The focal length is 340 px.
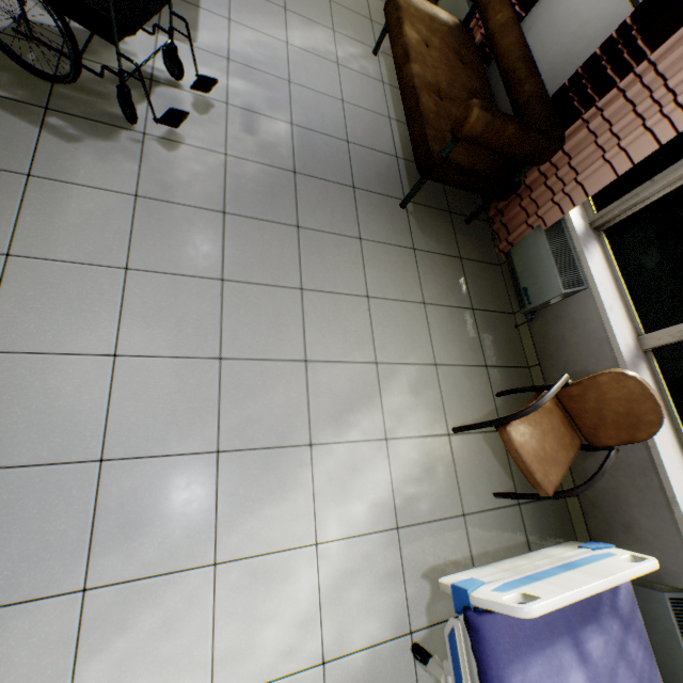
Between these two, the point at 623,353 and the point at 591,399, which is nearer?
the point at 591,399

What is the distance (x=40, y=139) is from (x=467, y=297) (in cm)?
305

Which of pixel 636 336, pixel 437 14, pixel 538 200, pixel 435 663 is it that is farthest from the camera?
pixel 437 14

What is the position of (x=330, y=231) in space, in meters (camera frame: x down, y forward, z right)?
(-0.83, 2.55, -0.08)

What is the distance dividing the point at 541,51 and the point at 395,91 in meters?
1.31

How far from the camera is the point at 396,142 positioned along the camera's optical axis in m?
3.25

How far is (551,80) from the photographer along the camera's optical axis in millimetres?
2875

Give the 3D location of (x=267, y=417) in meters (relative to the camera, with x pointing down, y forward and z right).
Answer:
(0.43, 1.91, -0.42)

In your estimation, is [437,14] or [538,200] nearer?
[538,200]

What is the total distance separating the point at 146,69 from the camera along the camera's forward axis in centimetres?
238

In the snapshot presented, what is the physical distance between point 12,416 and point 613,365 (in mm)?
3411

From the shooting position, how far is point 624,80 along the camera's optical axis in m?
2.21

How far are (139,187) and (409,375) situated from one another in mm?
2090

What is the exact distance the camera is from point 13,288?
164cm

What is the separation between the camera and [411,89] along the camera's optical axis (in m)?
2.72

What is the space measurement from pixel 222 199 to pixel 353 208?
1.01 m

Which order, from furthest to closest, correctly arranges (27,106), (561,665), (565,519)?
(565,519) > (27,106) > (561,665)

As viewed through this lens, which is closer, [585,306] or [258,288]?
[258,288]

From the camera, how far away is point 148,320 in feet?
6.03

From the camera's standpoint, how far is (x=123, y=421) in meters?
1.64

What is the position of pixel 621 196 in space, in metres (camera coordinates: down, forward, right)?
(-1.04, 2.46, 2.02)

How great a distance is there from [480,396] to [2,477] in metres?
2.73

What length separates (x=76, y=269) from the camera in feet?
5.84
